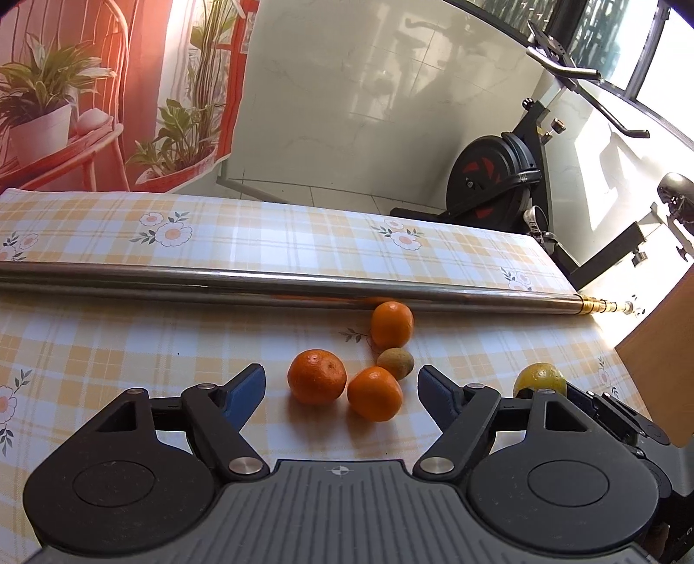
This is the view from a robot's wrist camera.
From the viewpoint of this photo, pixel column 336, row 394 is 7.9 inches away.
Looking through the camera, pixel column 316, row 329 is about 10.2 inches away.
Pixel column 138, row 108 has a depth from the camera of 21.3 inches.
The image puts pixel column 559, row 309 at a depth of 14.1 inches.
